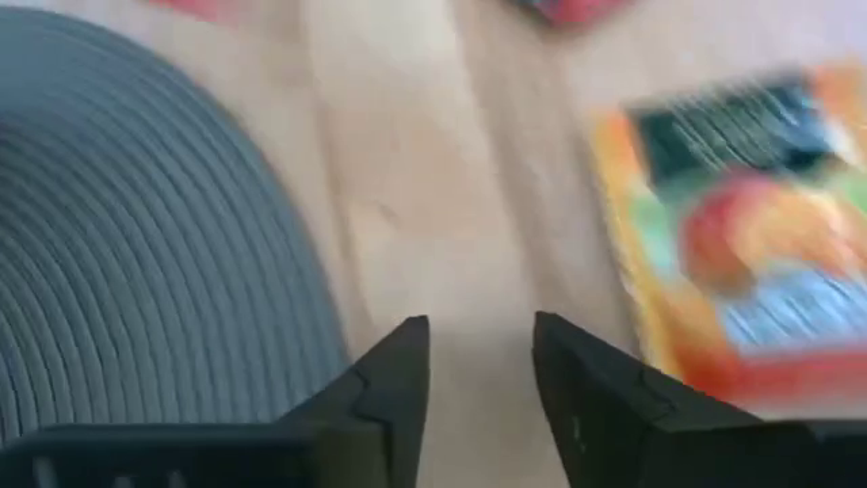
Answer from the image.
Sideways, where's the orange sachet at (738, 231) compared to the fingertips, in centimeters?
6.0 right

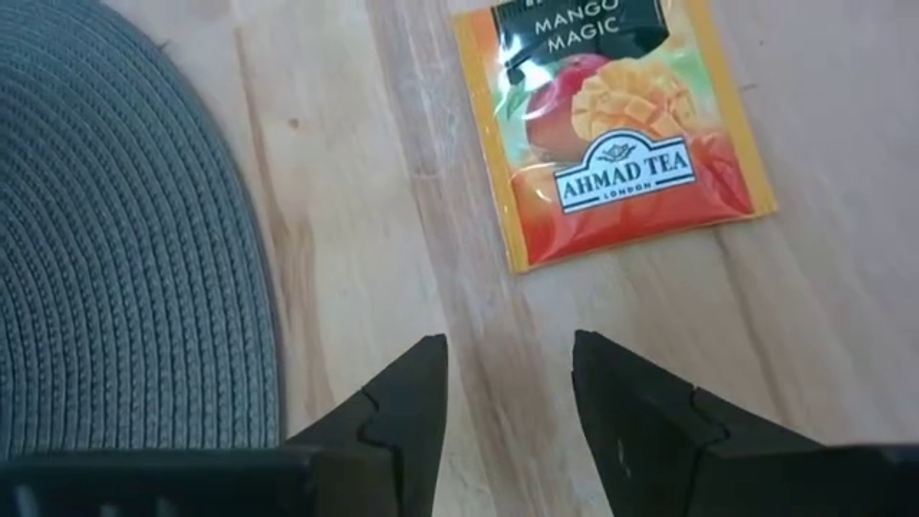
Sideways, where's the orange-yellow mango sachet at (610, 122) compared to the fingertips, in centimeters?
2.7 right

